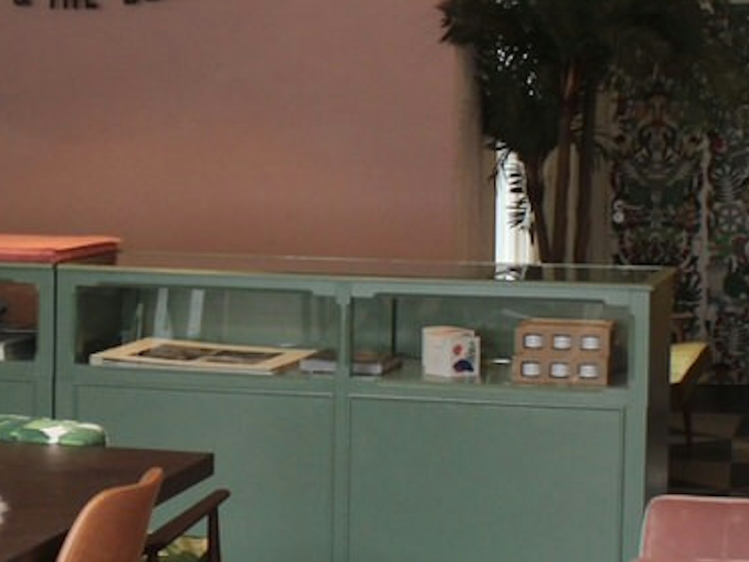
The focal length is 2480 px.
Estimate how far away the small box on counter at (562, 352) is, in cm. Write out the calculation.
Endpoints: (512, 353), (611, 352)
Real size ≈ 26.5 cm
Size in pixels = √((611 - 512)² + (353 - 352)²) = 99 px
Depth = focal length · real size / size in pixels = 2480 · 26.5 / 99 = 663.8 cm
